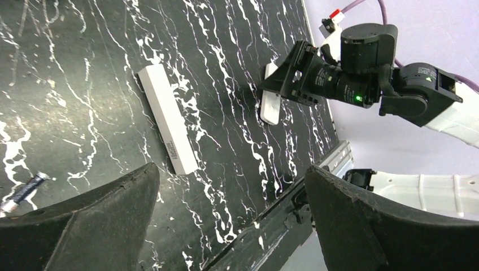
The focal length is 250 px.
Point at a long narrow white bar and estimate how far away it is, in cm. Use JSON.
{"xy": [153, 78], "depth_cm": 31.3}
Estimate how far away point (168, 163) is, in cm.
34.7
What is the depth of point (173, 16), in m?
0.38
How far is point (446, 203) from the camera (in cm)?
41.9
